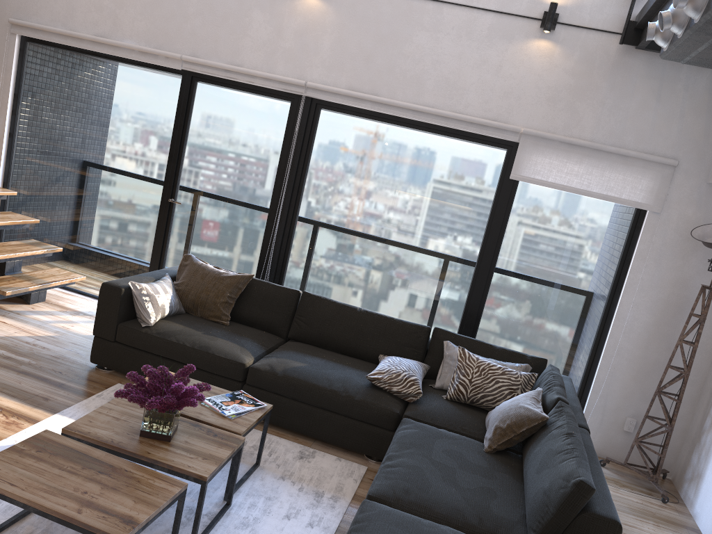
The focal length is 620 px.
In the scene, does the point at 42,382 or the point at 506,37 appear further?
the point at 506,37

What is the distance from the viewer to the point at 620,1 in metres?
4.08

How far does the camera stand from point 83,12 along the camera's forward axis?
5.00m

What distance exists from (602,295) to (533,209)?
0.79 metres

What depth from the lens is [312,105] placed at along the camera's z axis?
4706 mm

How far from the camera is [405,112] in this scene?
449 centimetres

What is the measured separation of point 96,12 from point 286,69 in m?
1.69

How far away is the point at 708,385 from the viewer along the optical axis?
418cm

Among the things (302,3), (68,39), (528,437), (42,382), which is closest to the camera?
(528,437)

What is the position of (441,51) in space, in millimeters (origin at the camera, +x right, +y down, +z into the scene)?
(611, -1598, 4385)

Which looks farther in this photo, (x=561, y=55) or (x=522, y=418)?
(x=561, y=55)

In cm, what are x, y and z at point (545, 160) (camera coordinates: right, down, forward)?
(132, -81, 431)

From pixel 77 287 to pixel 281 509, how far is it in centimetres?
341

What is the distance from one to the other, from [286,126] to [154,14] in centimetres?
137

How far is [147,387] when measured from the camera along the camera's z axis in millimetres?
2606

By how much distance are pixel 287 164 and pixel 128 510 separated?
3173 mm

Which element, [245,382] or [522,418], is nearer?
[522,418]

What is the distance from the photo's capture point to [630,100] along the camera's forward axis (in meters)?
4.14

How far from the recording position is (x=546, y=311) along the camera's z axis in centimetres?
453

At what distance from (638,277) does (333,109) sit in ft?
8.27

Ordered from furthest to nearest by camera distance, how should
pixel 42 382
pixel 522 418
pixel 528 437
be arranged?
pixel 42 382 → pixel 528 437 → pixel 522 418

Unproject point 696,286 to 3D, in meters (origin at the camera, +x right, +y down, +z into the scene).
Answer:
(2.32, 0.07, 4.20)

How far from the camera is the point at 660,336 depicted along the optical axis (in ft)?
14.1
